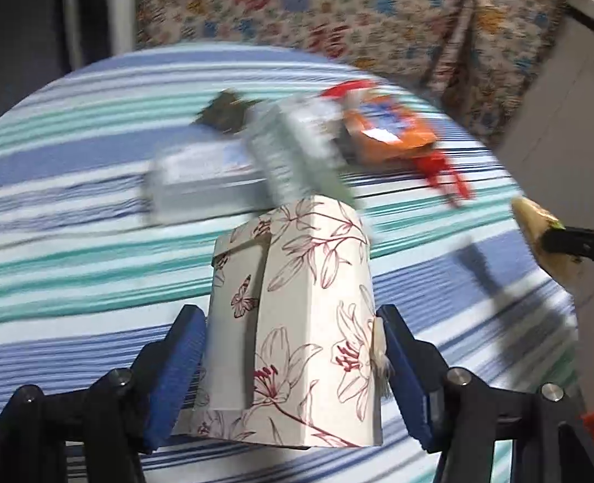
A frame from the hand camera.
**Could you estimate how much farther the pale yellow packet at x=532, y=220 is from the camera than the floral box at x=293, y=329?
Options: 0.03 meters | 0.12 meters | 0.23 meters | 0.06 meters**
0.12 meters

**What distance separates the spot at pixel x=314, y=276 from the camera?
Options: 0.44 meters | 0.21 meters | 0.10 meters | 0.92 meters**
0.10 meters

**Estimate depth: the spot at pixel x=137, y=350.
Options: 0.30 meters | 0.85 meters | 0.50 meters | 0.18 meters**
0.18 meters

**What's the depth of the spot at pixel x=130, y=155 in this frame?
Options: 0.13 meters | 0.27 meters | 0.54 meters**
0.27 meters

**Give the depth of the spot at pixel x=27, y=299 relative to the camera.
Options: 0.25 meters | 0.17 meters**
0.17 meters

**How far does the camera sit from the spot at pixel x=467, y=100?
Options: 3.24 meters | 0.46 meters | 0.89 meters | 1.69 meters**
0.89 meters

